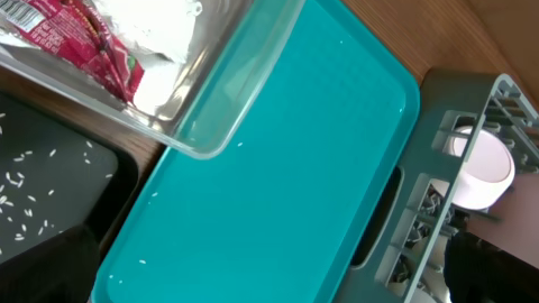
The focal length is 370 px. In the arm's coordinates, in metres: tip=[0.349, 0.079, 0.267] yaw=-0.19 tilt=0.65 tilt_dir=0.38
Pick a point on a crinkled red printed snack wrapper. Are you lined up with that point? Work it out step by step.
Crinkled red printed snack wrapper: pixel (51, 14)
Spot straight below the gripper: (108, 121)
Gap right in the picture: about -0.041 m
Gap up in the picture: about 0.084 m
Picture right, in the arm's axes = (cos(yaw), sin(yaw)) = (cos(-0.19), sin(-0.19)) = (0.982, -0.189)
Picture up, in the arm's axes = (-sin(yaw), cos(yaw)) = (0.189, 0.982)
Move = gap right * picture right + gap up * picture up = -0.041 * (0.982, -0.189) + 0.084 * (0.189, 0.982) = (-0.024, 0.090) m
Goal = tip + move = (0.349, 0.079) + (-0.024, 0.090) = (0.325, 0.169) m
Distance to move = sqrt((-0.024)^2 + 0.090^2) = 0.093 m
Lined up (within 0.02 m)? 0.093 >= 0.02, so no
